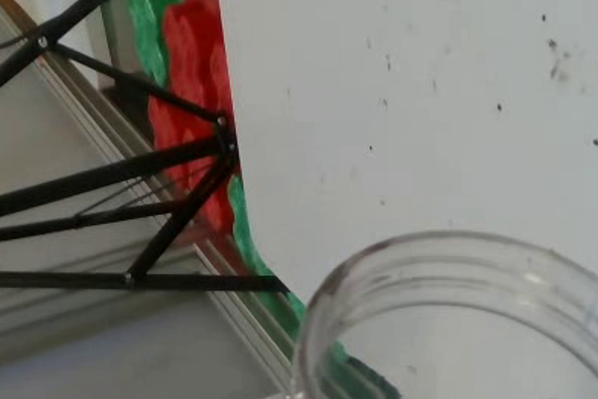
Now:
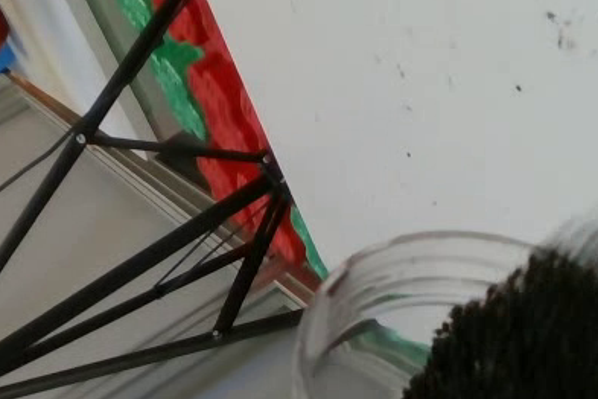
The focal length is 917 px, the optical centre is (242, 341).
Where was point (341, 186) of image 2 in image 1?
[294, 163]
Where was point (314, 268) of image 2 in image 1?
[237, 243]
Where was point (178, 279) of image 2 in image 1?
[101, 215]
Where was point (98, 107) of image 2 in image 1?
[65, 17]
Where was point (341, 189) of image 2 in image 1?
[293, 166]
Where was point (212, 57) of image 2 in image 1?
[194, 4]
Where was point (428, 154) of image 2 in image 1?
[391, 152]
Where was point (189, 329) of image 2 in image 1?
[101, 267]
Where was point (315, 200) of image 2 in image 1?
[263, 171]
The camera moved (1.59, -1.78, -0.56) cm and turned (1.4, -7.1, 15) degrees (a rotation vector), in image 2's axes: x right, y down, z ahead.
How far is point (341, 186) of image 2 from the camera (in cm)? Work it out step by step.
Same point in image 1: (294, 163)
Lens distortion: small
Without the rotation = (294, 163) rotated by (-1.4, 7.1, -15) degrees = (362, 162)
Disparity in y = 162 − 186 = -24 px
Pixels from centre = 162 − 341 = -179 px
Depth = (focal length × move down − pixels from centre × move ahead) / disparity = (917 × (-1.78) − (-179) × (-0.56)) / (-24) = (-1632.26 − 100.24) / (-24) = -1732.5 / (-24) = 72.2 cm
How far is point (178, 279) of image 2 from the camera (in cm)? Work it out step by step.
Same point in image 1: (101, 215)
Lens distortion: small
Without the rotation = (101, 215) rotated by (-1.4, 7.1, -15) degrees = (190, 264)
Disparity in y = 264 − 279 = -15 px
Pixels from centre = 264 − 341 = -77 px
Depth = (focal length × move down − pixels from centre × move ahead) / disparity = (917 × (-1.78) − (-77) × (-0.56)) / (-15) = (-1632.26 − 43.12) / (-15) = -1675.38 / (-15) = 111.7 cm
